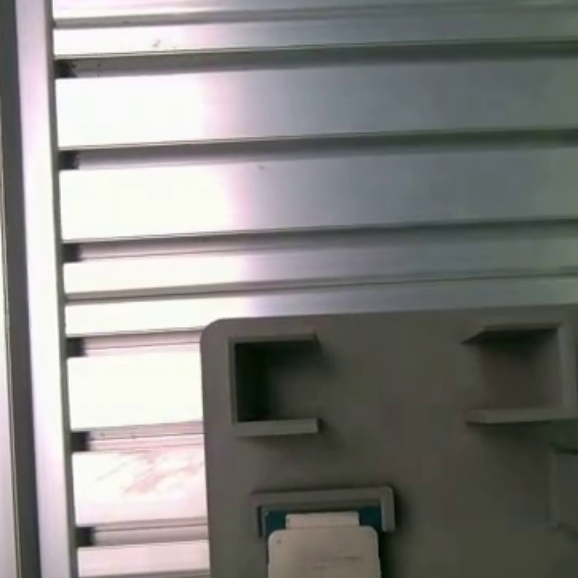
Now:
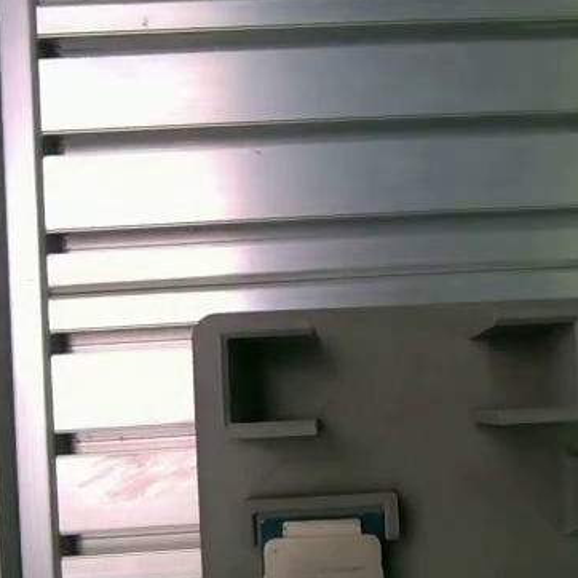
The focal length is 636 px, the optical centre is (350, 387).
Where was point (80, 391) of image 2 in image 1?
[95, 393]
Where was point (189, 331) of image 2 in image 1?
[197, 335]
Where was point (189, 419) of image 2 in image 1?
[197, 418]
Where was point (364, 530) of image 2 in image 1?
[362, 523]
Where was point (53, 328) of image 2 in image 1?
[69, 332]
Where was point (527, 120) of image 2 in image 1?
[516, 136]
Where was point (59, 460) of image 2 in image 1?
[75, 457]
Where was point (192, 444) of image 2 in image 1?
[200, 442]
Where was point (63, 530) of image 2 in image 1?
[78, 523]
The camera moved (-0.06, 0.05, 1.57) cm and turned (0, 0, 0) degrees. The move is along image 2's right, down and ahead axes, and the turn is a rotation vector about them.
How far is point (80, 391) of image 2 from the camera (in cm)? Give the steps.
Match in image 1: (95, 393)
Lens distortion: small
Corrected for the turn = (95, 393) rotated by (0, 0, 0) degrees = (95, 393)
Parallax in x = 95 − 80 = 15 px
Pixels from centre = 95 − 350 = -255 px
Depth = (focal length × move right − pixels from centre × move ahead) / parallax = (636 × (-0.06) − (-255) × 1.57) / 15 = (-38.16 − (-400.35)) / 15 = 362.19 / 15 = 24.1 cm
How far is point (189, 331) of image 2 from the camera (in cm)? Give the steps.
Match in image 1: (197, 335)
Lens distortion: small
Corrected for the turn = (197, 335) rotated by (0, 0, 0) degrees = (197, 335)
Parallax in x = 197 − 189 = 8 px, too small to triangulate
Depth by eye ≈ 25.2 cm
